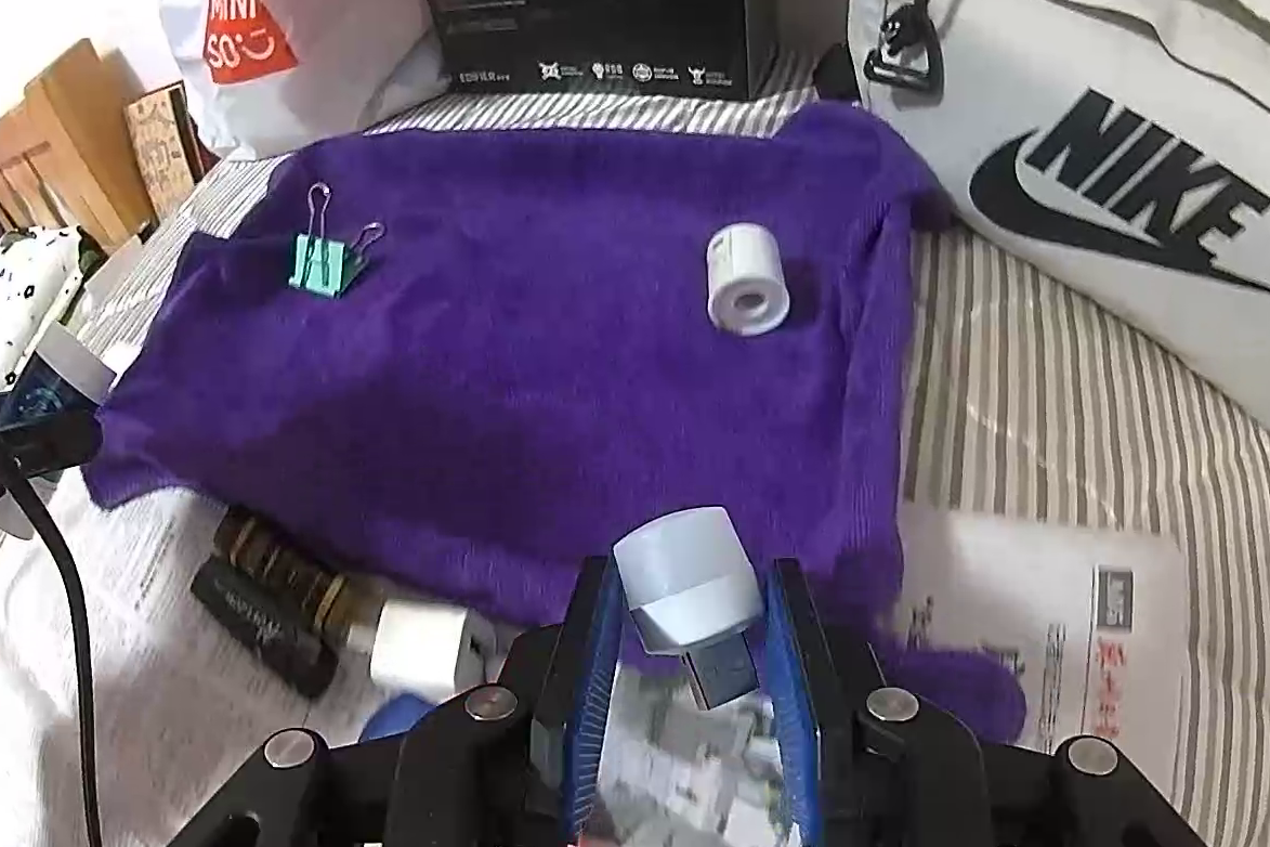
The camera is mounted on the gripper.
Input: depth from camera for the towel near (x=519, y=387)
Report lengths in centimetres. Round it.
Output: 25
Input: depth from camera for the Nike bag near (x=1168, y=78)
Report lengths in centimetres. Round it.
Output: 17
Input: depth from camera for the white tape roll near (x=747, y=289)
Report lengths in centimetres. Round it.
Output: 24
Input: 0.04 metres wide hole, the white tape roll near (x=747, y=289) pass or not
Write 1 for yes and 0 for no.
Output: 1
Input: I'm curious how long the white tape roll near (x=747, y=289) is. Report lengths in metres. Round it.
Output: 0.04
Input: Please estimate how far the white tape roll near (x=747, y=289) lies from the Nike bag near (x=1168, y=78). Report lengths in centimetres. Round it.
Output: 18
